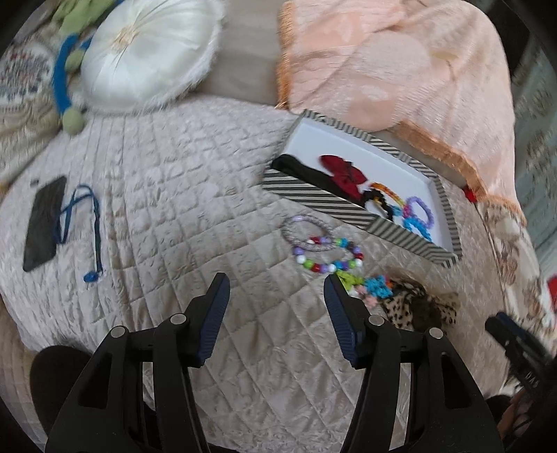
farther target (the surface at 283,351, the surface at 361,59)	The surface at 361,59
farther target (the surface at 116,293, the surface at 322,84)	The surface at 322,84
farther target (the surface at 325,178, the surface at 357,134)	The surface at 357,134
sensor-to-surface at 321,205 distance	26.4 centimetres
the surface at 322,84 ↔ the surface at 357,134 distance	14.4 centimetres
